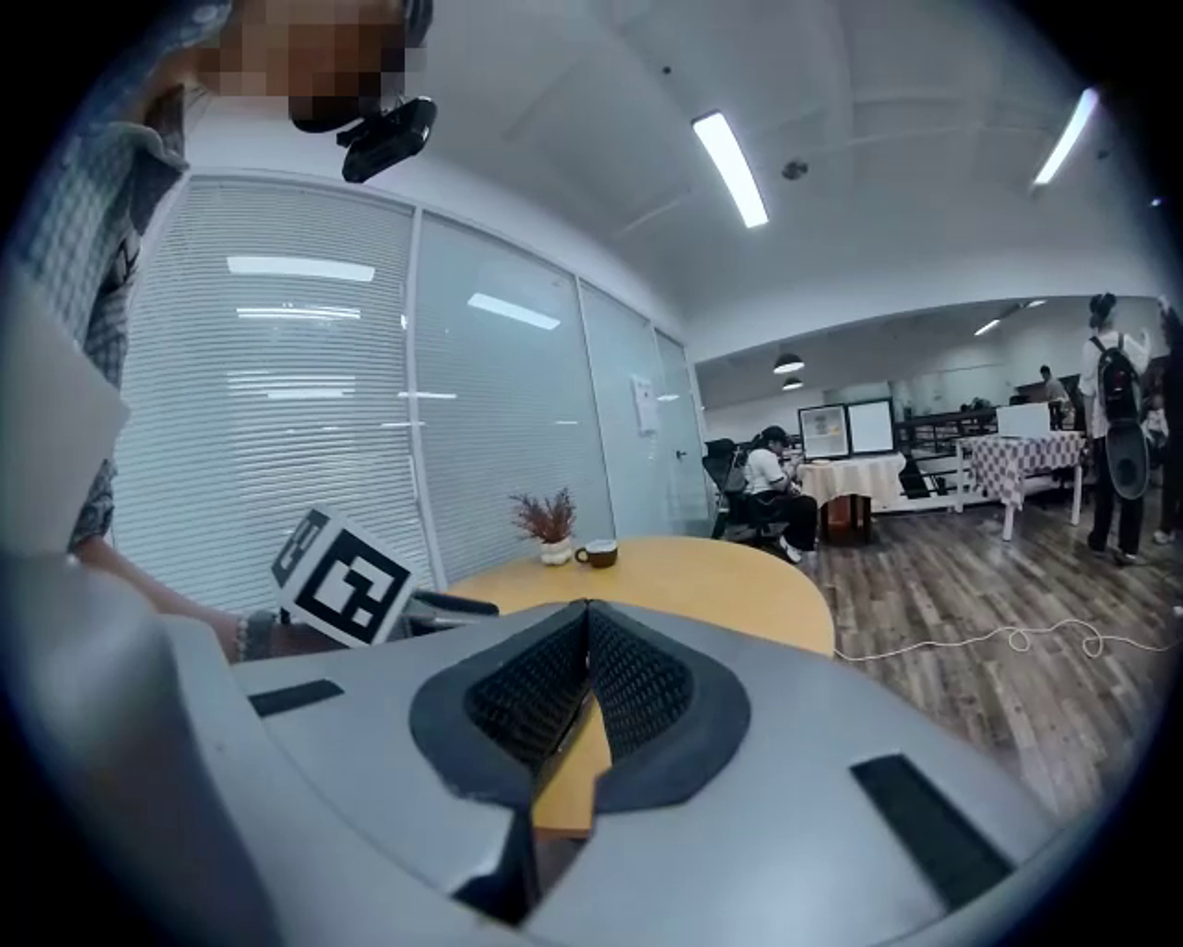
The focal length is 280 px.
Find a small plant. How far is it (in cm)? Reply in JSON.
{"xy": [548, 520], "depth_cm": 91.0}
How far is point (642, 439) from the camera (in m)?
2.106
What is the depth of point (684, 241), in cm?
266.7
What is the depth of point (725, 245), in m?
2.719
